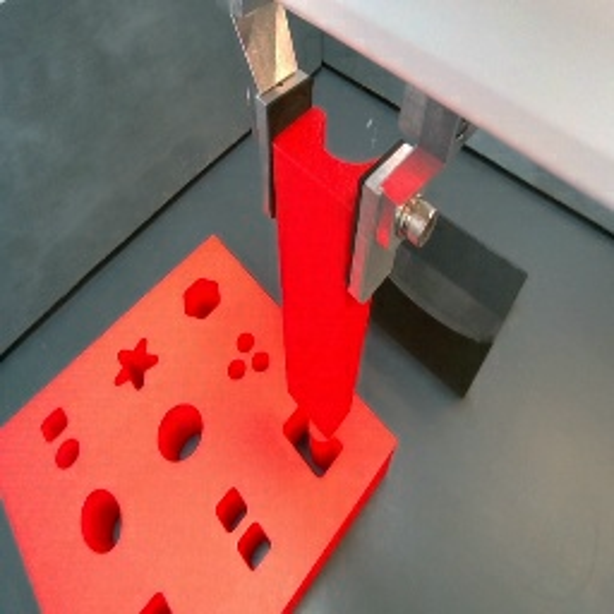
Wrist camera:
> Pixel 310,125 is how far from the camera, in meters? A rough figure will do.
0.14 meters
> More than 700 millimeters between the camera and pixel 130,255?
no
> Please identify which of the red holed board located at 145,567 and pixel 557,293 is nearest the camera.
the red holed board located at 145,567
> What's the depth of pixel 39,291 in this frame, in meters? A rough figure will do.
0.39 meters
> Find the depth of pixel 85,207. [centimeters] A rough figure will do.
41 centimeters
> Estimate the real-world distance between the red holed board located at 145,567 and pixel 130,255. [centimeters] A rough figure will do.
27 centimeters
